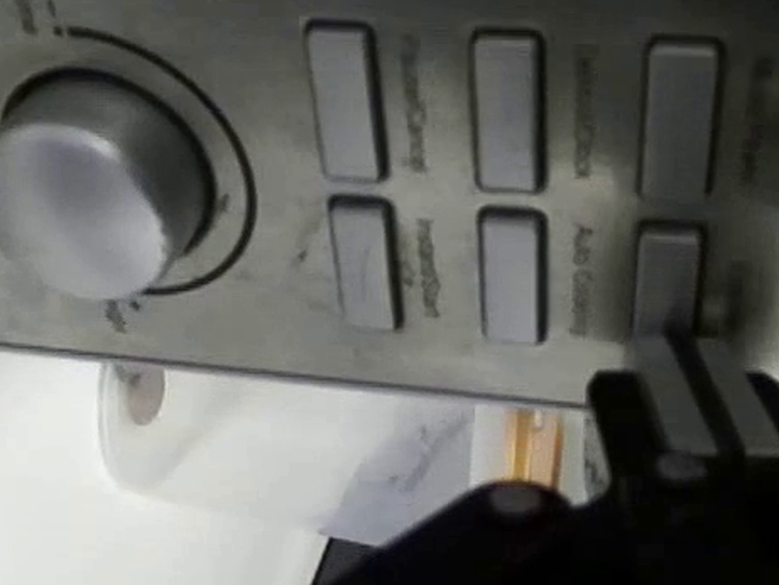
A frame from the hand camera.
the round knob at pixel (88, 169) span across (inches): 1.1
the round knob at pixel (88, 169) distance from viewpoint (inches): 6.4
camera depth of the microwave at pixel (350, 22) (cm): 15.0
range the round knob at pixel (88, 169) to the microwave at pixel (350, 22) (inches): 1.6
